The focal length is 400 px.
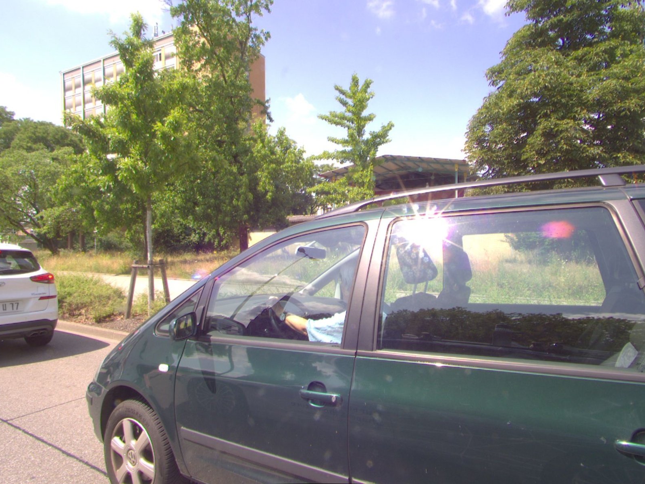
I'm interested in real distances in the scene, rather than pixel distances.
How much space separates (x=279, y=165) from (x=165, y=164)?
35.7ft

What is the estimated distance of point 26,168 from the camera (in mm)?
26305

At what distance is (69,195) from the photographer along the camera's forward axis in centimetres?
1753

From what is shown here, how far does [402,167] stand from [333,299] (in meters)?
47.4

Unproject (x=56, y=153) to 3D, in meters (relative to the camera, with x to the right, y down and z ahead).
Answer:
(-19.34, -6.18, 28.77)

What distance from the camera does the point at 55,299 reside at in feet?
20.0

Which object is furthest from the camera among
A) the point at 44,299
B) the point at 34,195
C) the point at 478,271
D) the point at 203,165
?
the point at 34,195

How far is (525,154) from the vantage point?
13.0 meters

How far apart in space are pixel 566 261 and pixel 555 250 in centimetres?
7

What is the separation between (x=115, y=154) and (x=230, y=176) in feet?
38.4

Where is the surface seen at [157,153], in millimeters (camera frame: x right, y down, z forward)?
(-3070, -1583, 7396)

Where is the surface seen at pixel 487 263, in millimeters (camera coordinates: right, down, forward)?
(596, 77, 1435)

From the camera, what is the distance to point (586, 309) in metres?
2.54

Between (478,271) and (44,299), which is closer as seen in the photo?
(478,271)

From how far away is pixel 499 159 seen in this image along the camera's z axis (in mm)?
14481

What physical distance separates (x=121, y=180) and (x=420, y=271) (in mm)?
7417

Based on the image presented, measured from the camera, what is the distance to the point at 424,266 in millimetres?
1689

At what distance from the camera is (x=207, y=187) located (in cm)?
1914

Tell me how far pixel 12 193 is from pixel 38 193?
1.61m

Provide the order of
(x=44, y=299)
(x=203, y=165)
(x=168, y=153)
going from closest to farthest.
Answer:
1. (x=44, y=299)
2. (x=168, y=153)
3. (x=203, y=165)

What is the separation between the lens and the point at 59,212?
2581 cm

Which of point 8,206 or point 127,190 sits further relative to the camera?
point 8,206

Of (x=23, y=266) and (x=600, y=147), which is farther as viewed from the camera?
(x=600, y=147)
